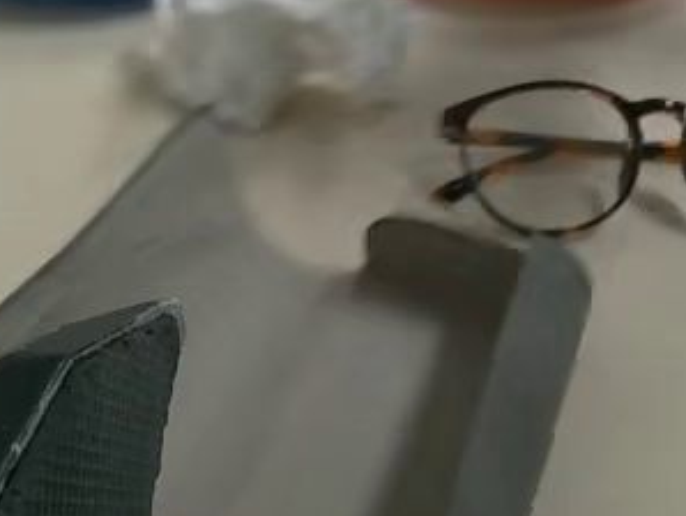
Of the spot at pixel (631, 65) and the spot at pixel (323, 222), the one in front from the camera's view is the spot at pixel (323, 222).
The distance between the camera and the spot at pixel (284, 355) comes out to 8.8 inches.
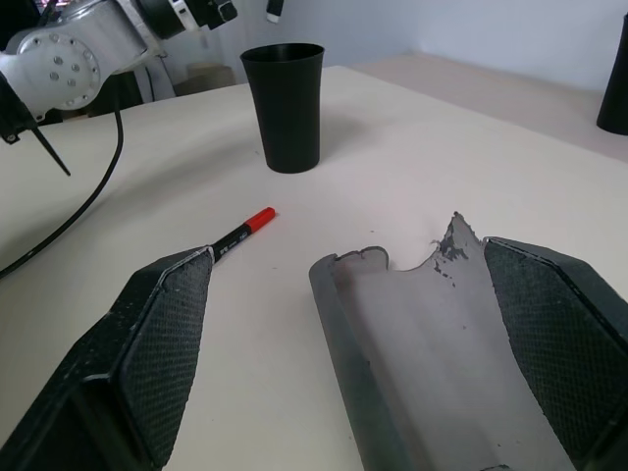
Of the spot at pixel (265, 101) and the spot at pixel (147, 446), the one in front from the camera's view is the spot at pixel (147, 446).
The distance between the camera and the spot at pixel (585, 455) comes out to 2.5 inches.
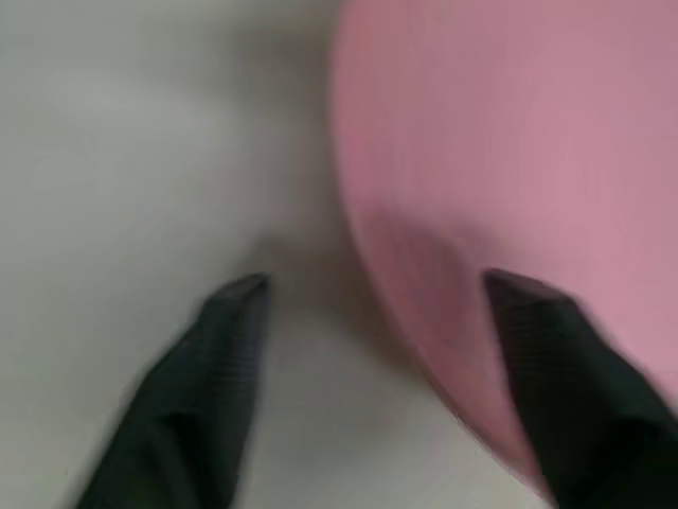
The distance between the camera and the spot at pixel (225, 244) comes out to 4.5 inches.
